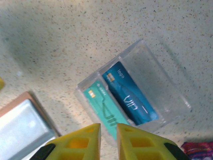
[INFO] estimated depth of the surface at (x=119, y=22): 22.3 centimetres
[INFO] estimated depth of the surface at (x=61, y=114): 21.3 centimetres
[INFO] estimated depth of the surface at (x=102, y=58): 21.9 centimetres
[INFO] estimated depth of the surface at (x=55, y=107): 21.4 centimetres
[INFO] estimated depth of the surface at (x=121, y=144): 6.5 centimetres
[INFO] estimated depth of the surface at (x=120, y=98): 17.9 centimetres
